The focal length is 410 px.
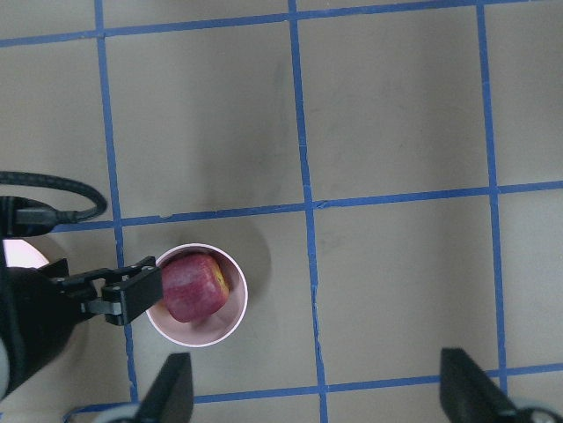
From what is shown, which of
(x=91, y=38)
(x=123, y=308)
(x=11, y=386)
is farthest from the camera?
(x=91, y=38)

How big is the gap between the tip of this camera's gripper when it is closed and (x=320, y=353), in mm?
385

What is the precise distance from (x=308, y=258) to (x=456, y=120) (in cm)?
25.5

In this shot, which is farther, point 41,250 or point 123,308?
point 41,250

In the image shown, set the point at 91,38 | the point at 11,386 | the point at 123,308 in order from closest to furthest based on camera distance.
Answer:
1. the point at 11,386
2. the point at 123,308
3. the point at 91,38

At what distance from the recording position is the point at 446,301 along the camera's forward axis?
1.710 ft

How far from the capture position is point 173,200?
513 mm

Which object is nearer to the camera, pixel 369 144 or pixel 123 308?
pixel 123 308

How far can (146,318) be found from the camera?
521 millimetres

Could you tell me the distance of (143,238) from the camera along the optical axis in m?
0.515

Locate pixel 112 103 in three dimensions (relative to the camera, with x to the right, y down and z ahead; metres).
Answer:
(-0.212, -0.136, 0.507)

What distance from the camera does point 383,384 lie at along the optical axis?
1.726 ft

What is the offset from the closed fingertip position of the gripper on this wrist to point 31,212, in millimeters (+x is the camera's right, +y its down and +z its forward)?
(-174, -58, 102)

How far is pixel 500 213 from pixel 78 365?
57.1 cm

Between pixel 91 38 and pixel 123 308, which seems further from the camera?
pixel 91 38

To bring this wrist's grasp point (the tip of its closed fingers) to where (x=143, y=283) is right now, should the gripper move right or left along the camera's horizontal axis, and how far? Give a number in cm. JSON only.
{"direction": "left", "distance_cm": 12.1}

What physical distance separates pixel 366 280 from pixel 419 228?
94 mm

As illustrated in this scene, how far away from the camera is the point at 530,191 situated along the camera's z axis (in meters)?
0.516

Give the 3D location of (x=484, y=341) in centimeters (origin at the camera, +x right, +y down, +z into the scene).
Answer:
(25.9, 16.5, 52.5)

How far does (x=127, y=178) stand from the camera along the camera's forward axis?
0.511 metres

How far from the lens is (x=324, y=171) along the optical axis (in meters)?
0.513

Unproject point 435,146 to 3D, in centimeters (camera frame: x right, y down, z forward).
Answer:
(19.2, -8.3, 51.3)

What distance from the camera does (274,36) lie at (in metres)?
0.505

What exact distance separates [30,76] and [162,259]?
28.5 centimetres

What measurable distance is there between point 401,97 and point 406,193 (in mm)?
120

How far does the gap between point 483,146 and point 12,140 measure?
0.590 metres

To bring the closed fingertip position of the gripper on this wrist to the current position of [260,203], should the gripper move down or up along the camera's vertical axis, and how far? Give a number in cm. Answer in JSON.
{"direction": "up", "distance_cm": 7.0}
